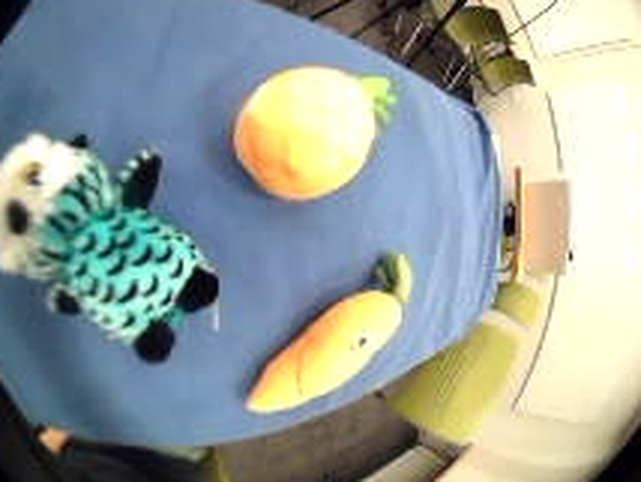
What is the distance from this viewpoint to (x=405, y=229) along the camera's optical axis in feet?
0.907

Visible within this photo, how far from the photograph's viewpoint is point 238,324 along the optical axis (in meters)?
0.170

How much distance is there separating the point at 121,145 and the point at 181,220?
67mm

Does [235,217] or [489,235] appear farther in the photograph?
[489,235]

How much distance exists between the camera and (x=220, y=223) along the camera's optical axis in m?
0.152

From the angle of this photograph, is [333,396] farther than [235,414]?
Yes

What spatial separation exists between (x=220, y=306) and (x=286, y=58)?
22.0cm

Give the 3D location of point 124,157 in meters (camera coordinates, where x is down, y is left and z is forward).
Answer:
(-0.053, 0.128, 0.108)

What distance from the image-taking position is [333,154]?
0.415ft

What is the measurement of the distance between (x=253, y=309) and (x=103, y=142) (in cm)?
16.7

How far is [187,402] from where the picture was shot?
0.492 feet

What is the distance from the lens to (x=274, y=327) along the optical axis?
0.189 metres

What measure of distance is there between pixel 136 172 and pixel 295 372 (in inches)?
7.07

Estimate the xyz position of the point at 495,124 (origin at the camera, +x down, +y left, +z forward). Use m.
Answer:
(-1.146, -1.864, 1.806)

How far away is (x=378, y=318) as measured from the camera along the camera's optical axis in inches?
7.12

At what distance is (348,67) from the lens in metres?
0.202

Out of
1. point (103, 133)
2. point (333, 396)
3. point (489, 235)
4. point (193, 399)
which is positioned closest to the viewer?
point (103, 133)

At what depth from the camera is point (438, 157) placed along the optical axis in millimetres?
313

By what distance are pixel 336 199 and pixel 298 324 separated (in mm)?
122

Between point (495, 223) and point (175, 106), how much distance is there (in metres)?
0.637

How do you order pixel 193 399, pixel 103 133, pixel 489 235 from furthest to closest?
pixel 489 235 > pixel 193 399 > pixel 103 133

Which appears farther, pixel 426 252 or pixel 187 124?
pixel 426 252

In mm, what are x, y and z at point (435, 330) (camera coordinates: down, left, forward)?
(156, -198, 356)
